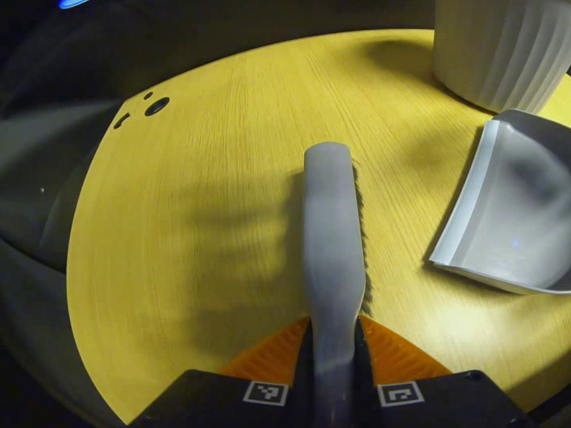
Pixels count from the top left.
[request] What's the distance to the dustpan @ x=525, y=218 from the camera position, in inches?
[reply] 4.9 inches
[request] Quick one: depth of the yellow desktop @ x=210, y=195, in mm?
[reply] 190 millimeters
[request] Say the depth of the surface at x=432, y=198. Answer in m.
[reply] 0.146 meters
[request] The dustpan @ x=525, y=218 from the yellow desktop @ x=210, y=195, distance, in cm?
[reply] 24.6 centimeters
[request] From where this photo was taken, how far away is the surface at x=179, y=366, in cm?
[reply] 14.2 centimeters
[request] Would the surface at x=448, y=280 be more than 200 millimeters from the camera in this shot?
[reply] no
